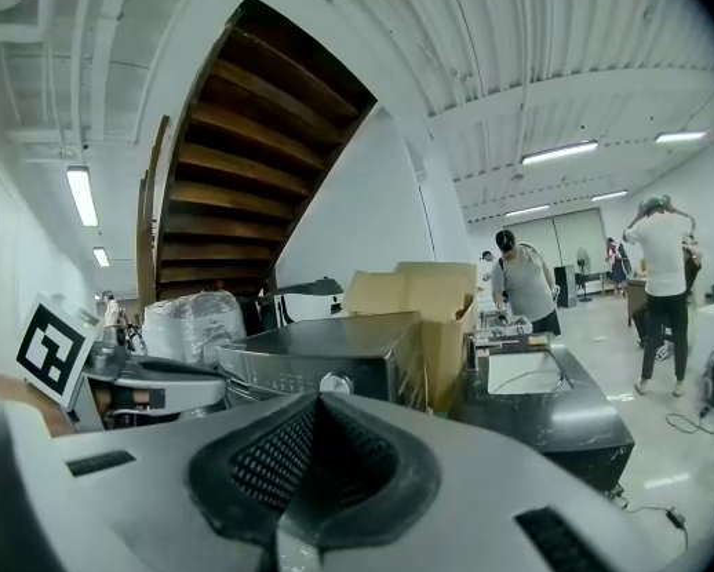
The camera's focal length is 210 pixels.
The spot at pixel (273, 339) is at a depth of 61.3 cm.
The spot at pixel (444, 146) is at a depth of 239.3 cm.
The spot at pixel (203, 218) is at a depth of 133.5 cm.
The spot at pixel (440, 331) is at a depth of 81.5 cm.
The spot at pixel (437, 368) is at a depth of 83.2 cm.
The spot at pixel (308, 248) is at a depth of 198.1 cm.
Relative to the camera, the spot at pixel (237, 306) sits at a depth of 116.9 cm.
